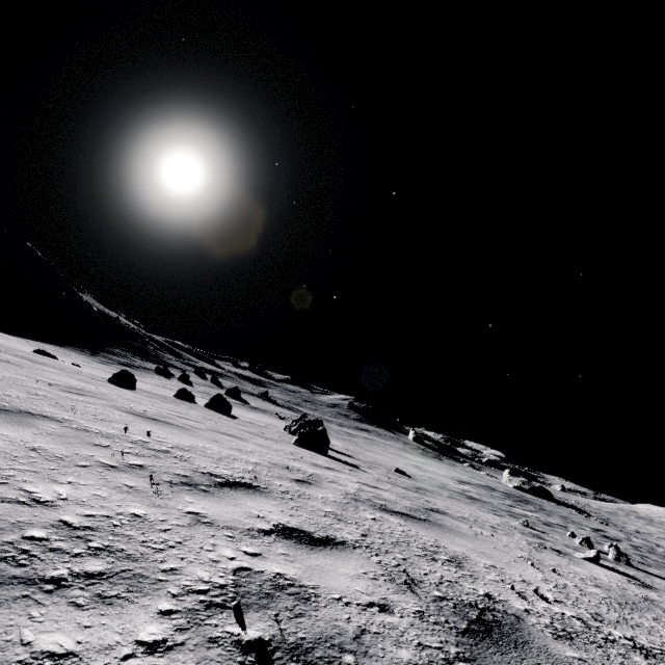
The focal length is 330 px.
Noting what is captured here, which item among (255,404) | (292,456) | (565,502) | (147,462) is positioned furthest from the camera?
(565,502)

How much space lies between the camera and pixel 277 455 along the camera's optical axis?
6.02 metres

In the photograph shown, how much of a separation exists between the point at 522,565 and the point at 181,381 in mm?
37627

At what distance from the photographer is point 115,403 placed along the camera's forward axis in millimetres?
5797

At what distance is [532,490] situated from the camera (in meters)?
49.2

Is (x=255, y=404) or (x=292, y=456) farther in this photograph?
(x=255, y=404)

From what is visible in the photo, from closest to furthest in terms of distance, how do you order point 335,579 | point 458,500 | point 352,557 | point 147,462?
point 335,579, point 352,557, point 147,462, point 458,500

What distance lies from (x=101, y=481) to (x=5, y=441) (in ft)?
2.66

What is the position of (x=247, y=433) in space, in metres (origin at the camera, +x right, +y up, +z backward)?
(-2.22, -2.65, -8.71)

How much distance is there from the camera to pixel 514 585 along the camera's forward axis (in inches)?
108

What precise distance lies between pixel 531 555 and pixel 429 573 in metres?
2.94

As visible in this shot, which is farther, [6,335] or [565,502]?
[565,502]

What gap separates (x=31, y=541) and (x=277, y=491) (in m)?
2.25

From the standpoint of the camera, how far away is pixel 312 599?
1.51 metres

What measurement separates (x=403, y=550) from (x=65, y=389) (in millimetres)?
5865

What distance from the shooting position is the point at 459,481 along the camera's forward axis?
2528cm

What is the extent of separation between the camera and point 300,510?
2.90 metres

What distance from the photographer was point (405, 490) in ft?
24.1

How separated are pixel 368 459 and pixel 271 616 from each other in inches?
649

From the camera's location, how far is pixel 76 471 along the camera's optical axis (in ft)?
7.00

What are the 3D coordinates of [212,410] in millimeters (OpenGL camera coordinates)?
(-5329, -3484, -14766)

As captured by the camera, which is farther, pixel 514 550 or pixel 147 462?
pixel 514 550

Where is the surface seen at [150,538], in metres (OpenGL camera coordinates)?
(-0.87, -0.98, -1.58)
